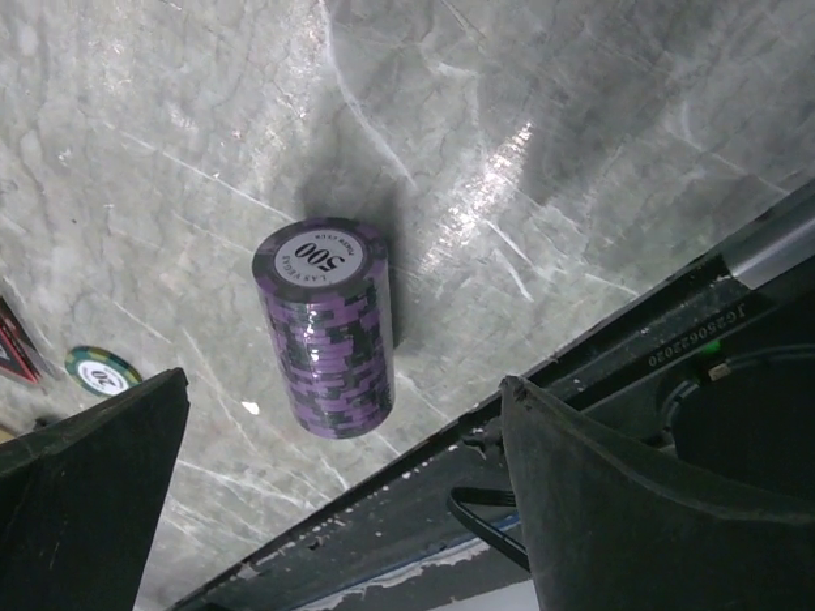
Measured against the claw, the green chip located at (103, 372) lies left.
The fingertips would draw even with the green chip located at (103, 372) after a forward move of 7.1 centimeters.
